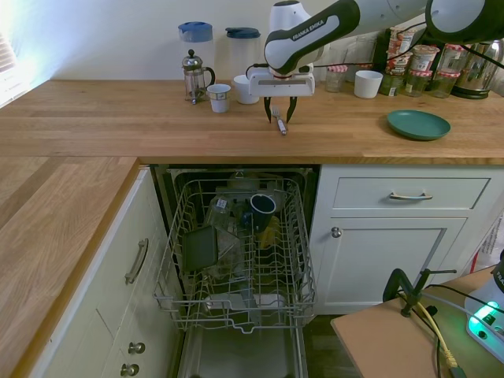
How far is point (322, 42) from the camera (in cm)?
64.4
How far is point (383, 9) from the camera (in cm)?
56.6
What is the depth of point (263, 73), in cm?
90.0
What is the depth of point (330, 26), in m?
0.616
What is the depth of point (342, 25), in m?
0.600
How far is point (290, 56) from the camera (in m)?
0.706
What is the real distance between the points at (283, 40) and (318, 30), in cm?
9.1
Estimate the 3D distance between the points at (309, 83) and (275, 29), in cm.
19.0
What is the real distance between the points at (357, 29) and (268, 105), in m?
0.406
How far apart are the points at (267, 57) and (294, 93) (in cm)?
21.8
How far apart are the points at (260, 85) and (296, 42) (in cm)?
25.5
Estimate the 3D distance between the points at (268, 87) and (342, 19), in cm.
35.7
